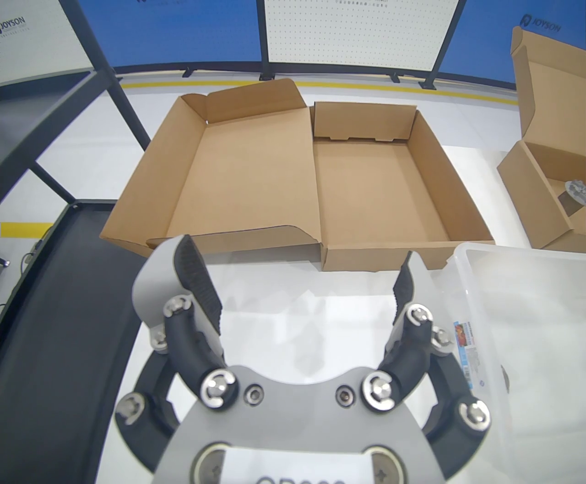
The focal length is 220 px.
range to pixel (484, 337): 17.3 cm
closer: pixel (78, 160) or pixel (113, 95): Pixel (113, 95)
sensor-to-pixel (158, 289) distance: 8.4 cm
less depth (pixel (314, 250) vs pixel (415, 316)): Pixel (415, 316)
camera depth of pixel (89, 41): 27.8 cm
